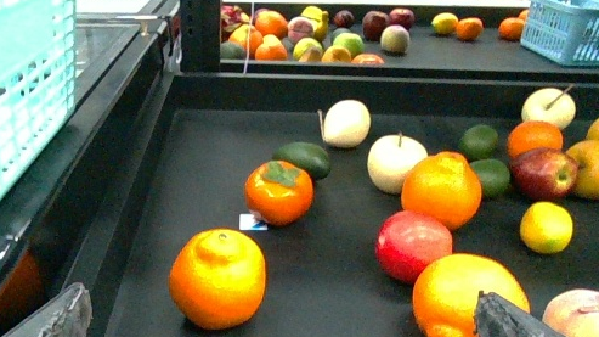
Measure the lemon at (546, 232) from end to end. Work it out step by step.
Real size ≈ 6.7 cm
Opposite edges: (546, 202), (546, 253)
Size in the image = 253 - 202 = 51 px
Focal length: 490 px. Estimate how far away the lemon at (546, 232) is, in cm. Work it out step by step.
Depth = focal length × real size / size in the image = 490 × 6.7 / 51 = 64.4 cm
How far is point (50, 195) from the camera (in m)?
0.406
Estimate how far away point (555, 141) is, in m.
0.763
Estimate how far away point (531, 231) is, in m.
0.607
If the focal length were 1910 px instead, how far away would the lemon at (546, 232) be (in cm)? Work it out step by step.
Depth = focal length × real size / size in the image = 1910 × 6.7 / 51 = 250.9 cm
